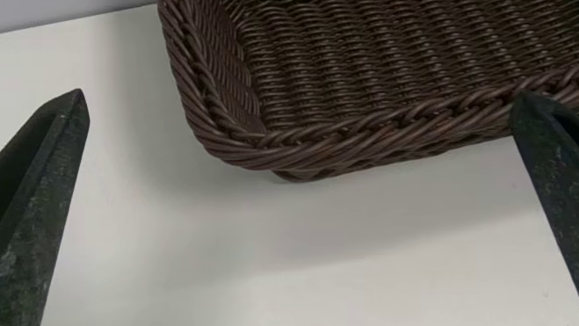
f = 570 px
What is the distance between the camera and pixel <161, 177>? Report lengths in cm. 34 centimetres
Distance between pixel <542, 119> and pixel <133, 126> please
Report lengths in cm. 29 centimetres
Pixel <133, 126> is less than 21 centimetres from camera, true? no
